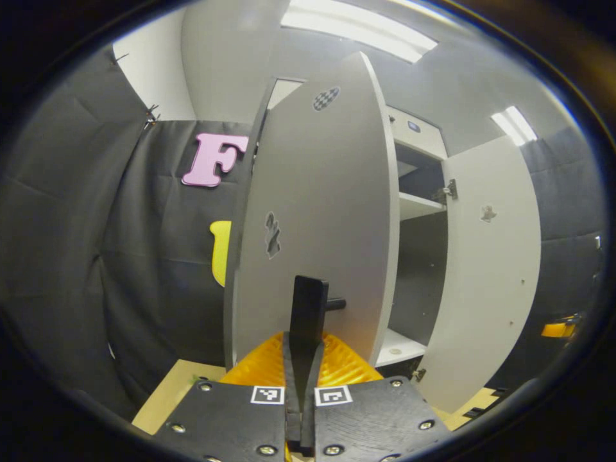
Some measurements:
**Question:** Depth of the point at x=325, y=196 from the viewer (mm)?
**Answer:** About 184 mm.

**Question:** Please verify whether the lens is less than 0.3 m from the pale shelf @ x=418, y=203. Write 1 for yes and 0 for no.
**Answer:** 0

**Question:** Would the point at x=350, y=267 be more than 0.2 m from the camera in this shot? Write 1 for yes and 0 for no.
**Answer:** 0

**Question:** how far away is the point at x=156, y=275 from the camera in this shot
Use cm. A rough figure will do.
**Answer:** About 65 cm.

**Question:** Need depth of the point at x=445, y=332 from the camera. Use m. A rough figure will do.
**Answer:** About 0.39 m.

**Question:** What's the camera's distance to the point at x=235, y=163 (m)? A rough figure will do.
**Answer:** About 0.90 m.

